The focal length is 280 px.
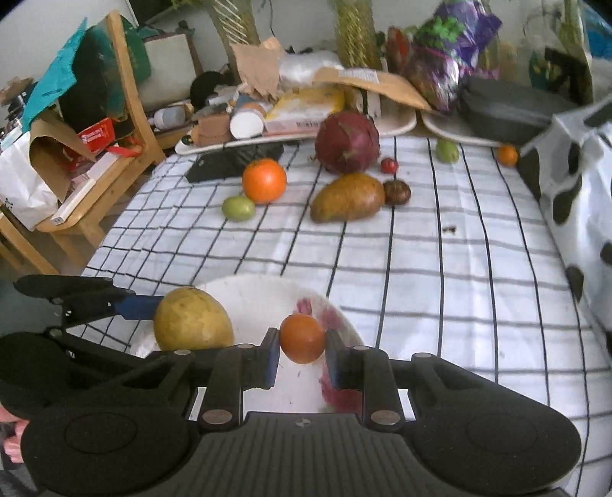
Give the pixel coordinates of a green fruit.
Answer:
(447, 151)

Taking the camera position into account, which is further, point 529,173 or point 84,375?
point 529,173

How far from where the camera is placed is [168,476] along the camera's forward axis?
0.04 meters

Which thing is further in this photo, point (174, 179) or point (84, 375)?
point (174, 179)

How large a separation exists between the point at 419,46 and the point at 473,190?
0.25 m

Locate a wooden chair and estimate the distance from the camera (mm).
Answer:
(134,101), 659 mm

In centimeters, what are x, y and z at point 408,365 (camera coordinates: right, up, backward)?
(3.6, -3.3, -8.8)

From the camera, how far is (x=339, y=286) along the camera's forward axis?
9.35 inches

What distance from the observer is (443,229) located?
0.803ft

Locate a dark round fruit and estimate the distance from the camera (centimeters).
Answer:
(397, 190), 26.8 centimeters

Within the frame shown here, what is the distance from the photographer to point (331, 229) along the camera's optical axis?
27.8 centimetres

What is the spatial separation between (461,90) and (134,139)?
880 mm

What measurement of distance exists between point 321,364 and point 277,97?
0.43 m

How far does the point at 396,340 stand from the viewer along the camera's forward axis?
0.642 ft

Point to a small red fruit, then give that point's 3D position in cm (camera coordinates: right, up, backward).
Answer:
(389, 164), at (10.0, 11.6, -30.1)

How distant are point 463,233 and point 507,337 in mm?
106

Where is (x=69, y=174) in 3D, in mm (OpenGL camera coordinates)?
(-732, 292, -646)

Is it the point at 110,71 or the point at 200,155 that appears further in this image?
the point at 110,71

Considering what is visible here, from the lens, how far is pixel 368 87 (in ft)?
1.03

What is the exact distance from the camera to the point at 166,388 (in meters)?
0.07

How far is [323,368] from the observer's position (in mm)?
189

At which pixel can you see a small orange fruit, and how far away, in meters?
(301,338), 0.129 meters

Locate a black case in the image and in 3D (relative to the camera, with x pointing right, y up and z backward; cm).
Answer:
[513,111], at (25.5, 18.8, -23.8)
